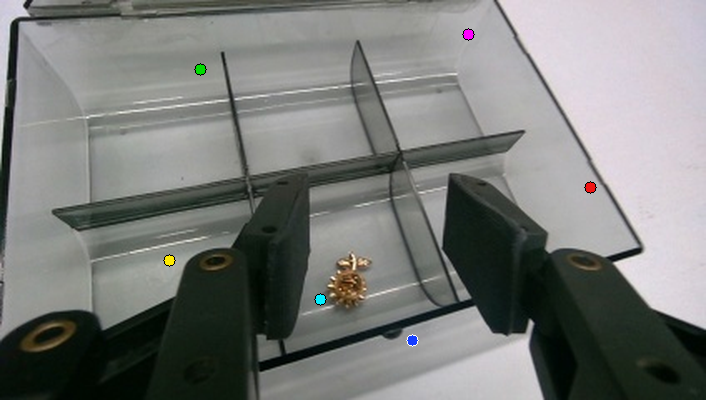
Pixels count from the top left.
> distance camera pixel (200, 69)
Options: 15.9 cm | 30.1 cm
15.9 cm
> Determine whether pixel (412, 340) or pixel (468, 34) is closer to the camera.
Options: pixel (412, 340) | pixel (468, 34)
pixel (412, 340)
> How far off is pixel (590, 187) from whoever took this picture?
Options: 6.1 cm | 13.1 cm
13.1 cm
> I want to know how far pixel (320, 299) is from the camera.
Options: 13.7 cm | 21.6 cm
13.7 cm
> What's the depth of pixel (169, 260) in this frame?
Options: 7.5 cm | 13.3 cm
13.3 cm
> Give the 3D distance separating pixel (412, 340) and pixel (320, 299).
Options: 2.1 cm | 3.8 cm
3.8 cm
